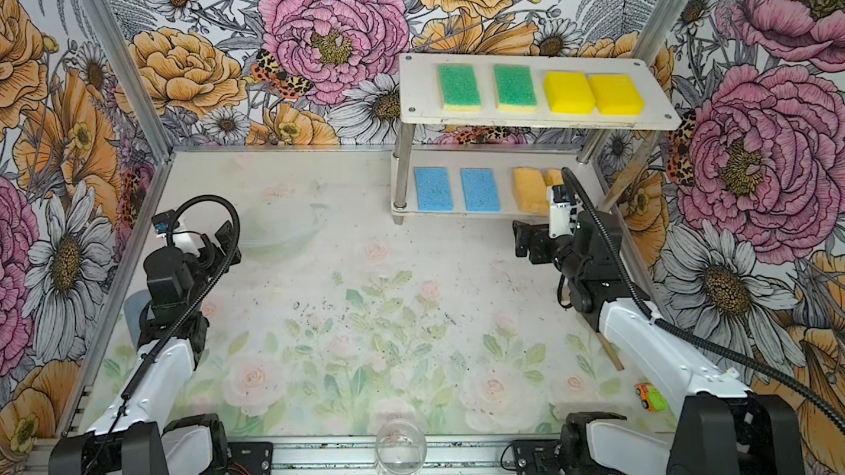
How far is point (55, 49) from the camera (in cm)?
84.1
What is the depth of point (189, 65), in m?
1.088
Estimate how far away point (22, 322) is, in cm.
75.4
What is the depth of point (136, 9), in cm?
98.3
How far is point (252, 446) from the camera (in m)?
0.765
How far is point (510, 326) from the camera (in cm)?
92.1
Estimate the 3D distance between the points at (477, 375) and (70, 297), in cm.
80.1
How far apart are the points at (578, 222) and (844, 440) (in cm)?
35.0
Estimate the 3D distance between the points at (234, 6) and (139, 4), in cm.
20.2
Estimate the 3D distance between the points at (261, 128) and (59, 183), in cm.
51.4
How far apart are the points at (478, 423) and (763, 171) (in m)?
0.649
